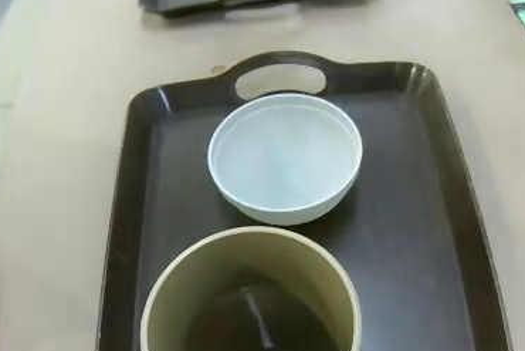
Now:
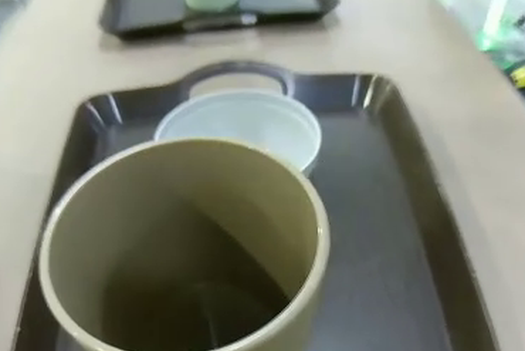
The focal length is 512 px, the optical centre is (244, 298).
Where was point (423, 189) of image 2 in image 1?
[456, 189]
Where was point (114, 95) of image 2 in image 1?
[163, 89]
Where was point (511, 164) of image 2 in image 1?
out of view
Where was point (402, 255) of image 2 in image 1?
[434, 253]
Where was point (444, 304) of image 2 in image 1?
[469, 303]
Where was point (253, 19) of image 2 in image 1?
out of view
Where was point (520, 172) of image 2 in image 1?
out of view
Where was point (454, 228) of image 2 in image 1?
[482, 233]
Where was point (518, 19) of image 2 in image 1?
out of view
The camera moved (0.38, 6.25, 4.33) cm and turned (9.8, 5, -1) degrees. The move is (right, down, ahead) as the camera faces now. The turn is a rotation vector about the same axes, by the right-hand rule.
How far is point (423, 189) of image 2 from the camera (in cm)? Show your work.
Match in image 1: (456, 189)
Lens distortion: too large to triangulate
Depth by eye ≈ 35.4 cm
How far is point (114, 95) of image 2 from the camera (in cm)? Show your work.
Match in image 1: (163, 89)
Lens distortion: too large to triangulate
Depth by eye ≈ 43.2 cm
